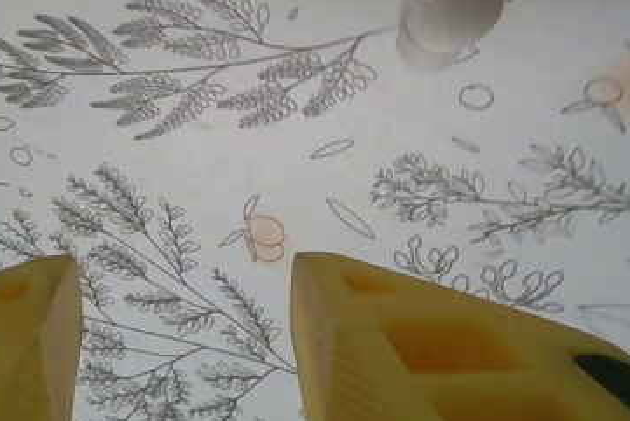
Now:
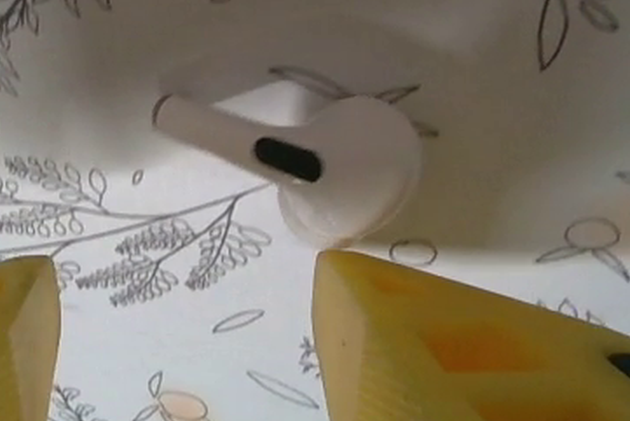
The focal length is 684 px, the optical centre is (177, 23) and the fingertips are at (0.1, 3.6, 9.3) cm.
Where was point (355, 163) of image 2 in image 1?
[452, 16]
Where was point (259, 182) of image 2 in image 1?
[380, 27]
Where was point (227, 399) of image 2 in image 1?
[303, 226]
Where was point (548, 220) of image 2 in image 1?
[575, 77]
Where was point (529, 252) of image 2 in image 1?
[558, 103]
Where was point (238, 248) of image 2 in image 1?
[350, 82]
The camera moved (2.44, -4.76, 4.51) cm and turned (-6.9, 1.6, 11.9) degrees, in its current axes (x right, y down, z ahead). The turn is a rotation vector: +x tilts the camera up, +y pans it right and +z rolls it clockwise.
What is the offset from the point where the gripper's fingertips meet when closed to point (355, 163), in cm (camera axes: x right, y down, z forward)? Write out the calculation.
Match in image 1: (452, 16)
Lens distortion: small
Corrected for the turn = (452, 16) rotated by (6.9, -1.6, -11.9) degrees = (418, -121)
Disparity in y = -121 - 163 = -284 px
Pixels from centre = -121 - 23 = -144 px
Depth = (focal length * move down - pixels from centre * move ahead) / disparity = (684 * (-4.76) - (-144) * 4.51) / (-284) = (-3255.84 - (-649.44)) / (-284) = -2606.4 / (-284) = 9.2 cm
Right of the camera = (x - centre x) * depth / focal length = (355 - 177) * 9.2 / 684 = 2.4 cm
Down from the camera = (y - centre y) * depth / focal length = (163 - 23) * 9.2 / 684 = 1.9 cm
Offset = (right, down, depth) - fingertips = (2.4, 1.9, 9.2) - (0.1, 3.6, 9.3) = (2.3, -1.7, -0.1) cm
Between the fingers? maybe
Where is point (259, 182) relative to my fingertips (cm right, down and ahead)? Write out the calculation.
Match in image 1: (380, 27)
Lens distortion: small
Corrected for the turn = (380, 27) rotated by (6.9, -1.6, -11.9) degrees = (349, -95)
Disparity in y = -95 - 182 = -277 px
Pixels from centre = -95 - 23 = -118 px
Depth = (focal length * move down - pixels from centre * move ahead) / disparity = (684 * (-4.76) - (-118) * 4.51) / (-277) = (-3255.84 - (-532.18)) / (-277) = -2723.66 / (-277) = 9.8 cm
Right of the camera = (x - centre x) * depth / focal length = (259 - 177) * 9.8 / 684 = 1.2 cm
Down from the camera = (y - centre y) * depth / focal length = (182 - 23) * 9.8 / 684 = 2.3 cm
Offset = (right, down, depth) - fingertips = (1.2, 2.3, 9.8) - (0.1, 3.6, 9.3) = (1.1, -1.3, 0.5) cm
Between the fingers? maybe
